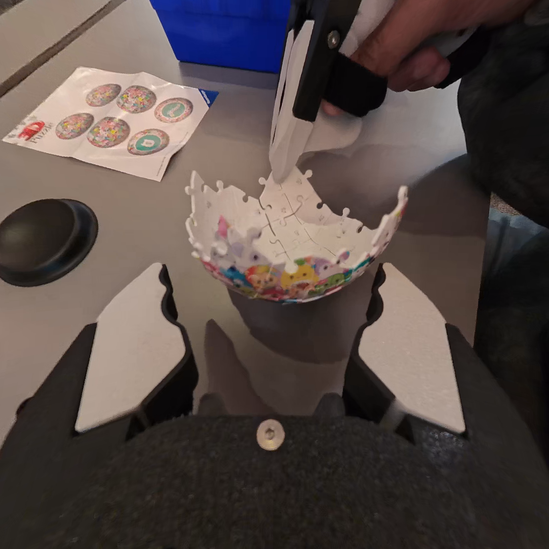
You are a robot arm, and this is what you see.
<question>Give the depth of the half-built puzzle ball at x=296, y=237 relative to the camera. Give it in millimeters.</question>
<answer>Roughly 183 millimeters.</answer>
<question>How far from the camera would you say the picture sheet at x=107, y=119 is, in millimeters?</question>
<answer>Roughly 267 millimeters.</answer>
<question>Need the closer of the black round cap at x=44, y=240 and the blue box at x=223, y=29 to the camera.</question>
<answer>The black round cap.</answer>
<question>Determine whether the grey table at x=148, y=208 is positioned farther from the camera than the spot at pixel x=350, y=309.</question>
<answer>Yes.</answer>
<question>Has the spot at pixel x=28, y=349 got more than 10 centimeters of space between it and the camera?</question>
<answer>Yes.</answer>
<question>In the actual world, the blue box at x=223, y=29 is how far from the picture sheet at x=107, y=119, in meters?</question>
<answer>Roughly 0.168 meters.</answer>
